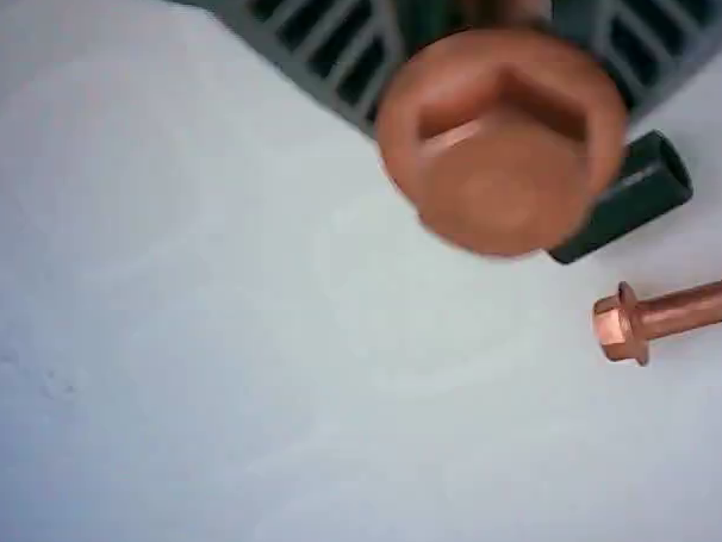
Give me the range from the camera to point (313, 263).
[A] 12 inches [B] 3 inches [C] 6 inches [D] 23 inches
A
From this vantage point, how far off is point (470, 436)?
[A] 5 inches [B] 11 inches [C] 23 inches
B
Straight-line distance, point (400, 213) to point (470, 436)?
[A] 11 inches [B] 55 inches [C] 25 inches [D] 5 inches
D
